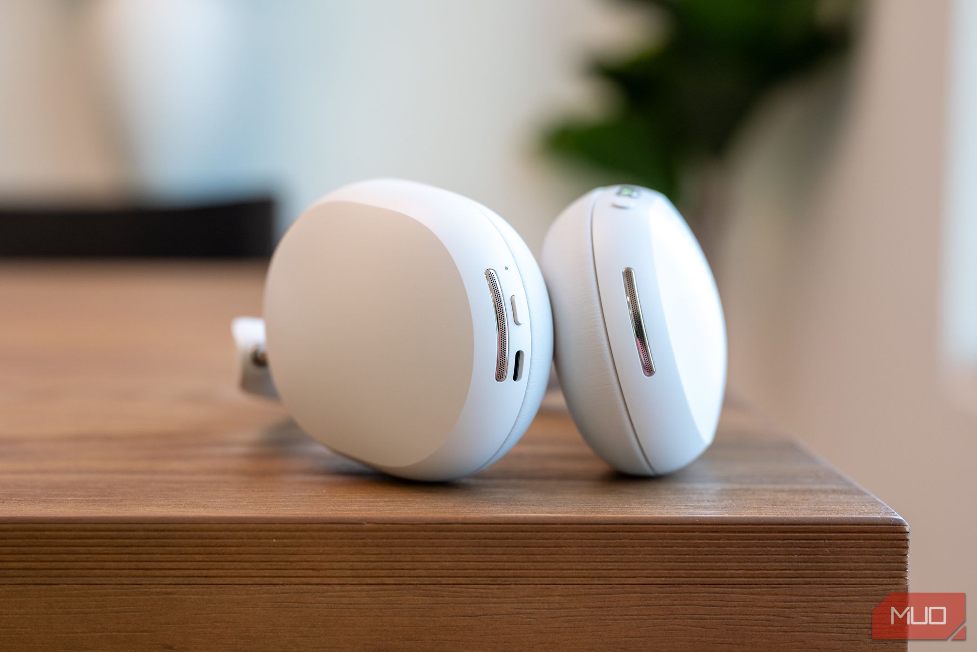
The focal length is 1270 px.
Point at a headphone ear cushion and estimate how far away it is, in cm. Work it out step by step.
Location: (587, 341)
Opposite edges: (560, 216), (614, 466)
Apparent span = sqrt((614 - 560)^2 + (466 - 216)^2) = 256 px
Real span ≈ 8.2 cm
Depth = focal length * real span / apparent span = 1270 * 8.2 / 256 = 40.7 cm
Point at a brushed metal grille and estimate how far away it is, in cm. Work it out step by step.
Location: (499, 325)
Opposite edges: (493, 270), (504, 379)
Apparent span = sqrt((504 - 493)^2 + (379 - 270)^2) = 110 px
Real span ≈ 3.4 cm
Depth = focal length * real span / apparent span = 1270 * 3.4 / 110 = 39.3 cm
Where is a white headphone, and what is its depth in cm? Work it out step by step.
Location: (483, 328)
Opposite edges: (237, 320), (725, 339)
Apparent span = sqrt((725 - 237)^2 + (339 - 320)^2) = 488 px
Real span ≈ 15.6 cm
Depth = focal length * real span / apparent span = 1270 * 15.6 / 488 = 40.6 cm
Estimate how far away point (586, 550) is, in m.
0.377
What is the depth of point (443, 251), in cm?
39.5
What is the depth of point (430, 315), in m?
0.394
